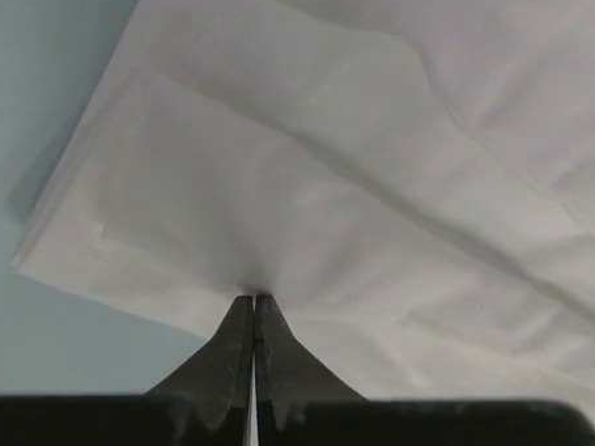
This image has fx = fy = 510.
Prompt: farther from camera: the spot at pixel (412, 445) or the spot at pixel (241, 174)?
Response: The spot at pixel (241, 174).

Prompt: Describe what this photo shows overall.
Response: A piece of pale, whitish fabric with soft folds fills most of the view, lying on a plain surface. At the bottom edge, a dark gripper with two pointed fingers held close together reaches towards the cloth.

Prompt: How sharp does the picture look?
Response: Rather soft and slightly blurry.

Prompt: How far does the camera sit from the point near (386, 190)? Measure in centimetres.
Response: 14.5 centimeters.

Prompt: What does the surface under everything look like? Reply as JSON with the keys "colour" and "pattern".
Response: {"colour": "blue-grey", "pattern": "plain"}

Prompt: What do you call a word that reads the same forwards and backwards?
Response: A word that reads the same both ways is called a palindrome.

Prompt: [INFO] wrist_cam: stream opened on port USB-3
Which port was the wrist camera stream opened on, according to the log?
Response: The stream was opened on port USB-3.

